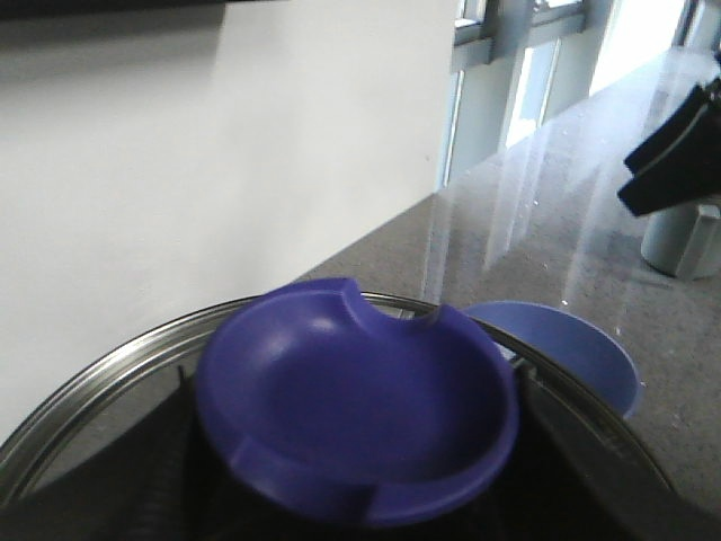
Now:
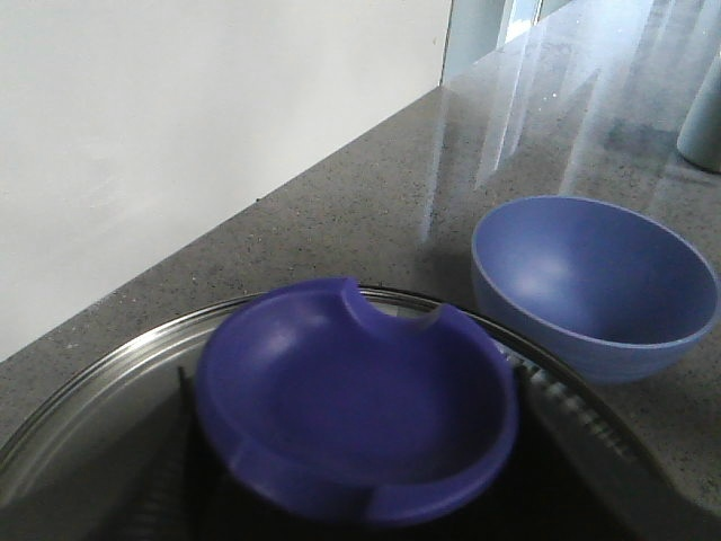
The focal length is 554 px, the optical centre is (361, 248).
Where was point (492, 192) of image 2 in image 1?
[471, 291]
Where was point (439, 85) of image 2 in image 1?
[433, 192]
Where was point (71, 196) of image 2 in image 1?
[116, 299]
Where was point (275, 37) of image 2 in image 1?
[285, 168]
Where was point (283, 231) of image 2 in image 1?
hidden
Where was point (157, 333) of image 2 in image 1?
moved
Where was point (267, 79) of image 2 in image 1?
[278, 199]
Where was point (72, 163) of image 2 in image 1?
[119, 274]
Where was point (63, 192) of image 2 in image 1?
[110, 296]
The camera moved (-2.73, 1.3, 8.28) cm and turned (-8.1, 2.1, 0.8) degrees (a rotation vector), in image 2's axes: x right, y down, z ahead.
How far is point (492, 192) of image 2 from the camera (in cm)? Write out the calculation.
Same point in image 1: (471, 291)
Lens distortion: small
Without the rotation = (471, 291) rotated by (8.1, -2.1, -0.8) degrees = (450, 211)
Parallax in x = 450 − 492 = -42 px
Pixels from centre = 450 − 361 = 89 px
Depth = (focal length × move right − pixels from centre × move ahead) ÷ parallax = (554 × (-2.73) − 89 × 8.28) ÷ (-42) = (-1512.42 − 736.92) ÷ (-42) = -2249.34 ÷ (-42) = 53.6 cm
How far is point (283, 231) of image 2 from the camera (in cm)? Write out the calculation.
Same point in image 1: hidden, so can't triangulate
Estimated depth ≈ 46.2 cm
